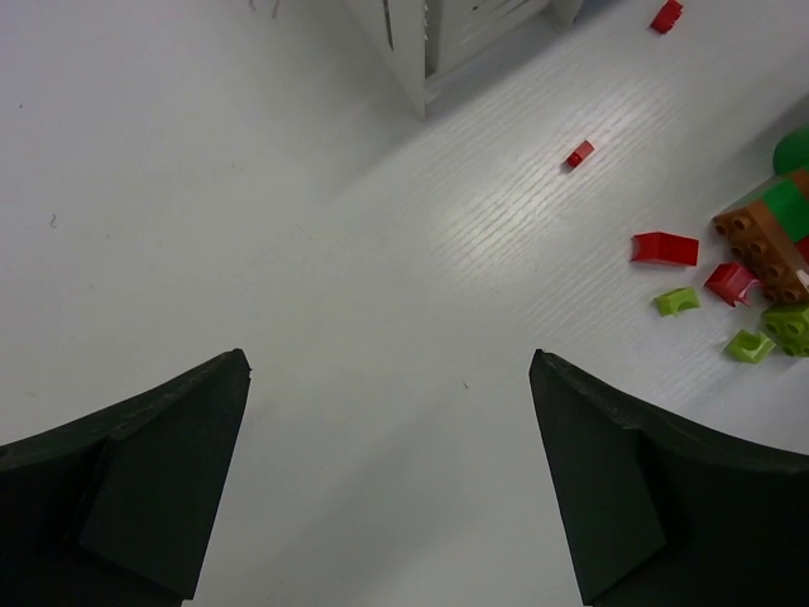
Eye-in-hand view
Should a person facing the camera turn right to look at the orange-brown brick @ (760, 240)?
no
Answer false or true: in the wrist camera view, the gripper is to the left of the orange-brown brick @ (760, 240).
true
